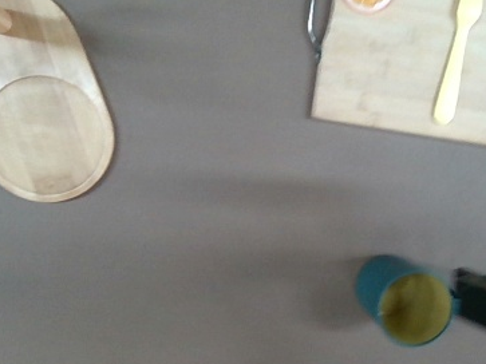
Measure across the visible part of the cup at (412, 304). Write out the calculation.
Actual span ≈ 11.6 cm
Endpoints: (368, 260), (441, 333)
Apparent span = √((441 − 368)² + (333 − 260)²) = 103 px
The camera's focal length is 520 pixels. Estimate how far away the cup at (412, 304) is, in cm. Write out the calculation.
Depth = focal length × actual span ÷ apparent span = 520 × 11.6 ÷ 103 = 58.6 cm
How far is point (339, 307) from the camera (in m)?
0.619
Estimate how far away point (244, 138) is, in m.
0.570
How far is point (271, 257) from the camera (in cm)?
59.7
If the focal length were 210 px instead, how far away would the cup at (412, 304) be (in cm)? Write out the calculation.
Depth = focal length × actual span ÷ apparent span = 210 × 11.6 ÷ 103 = 23.7 cm
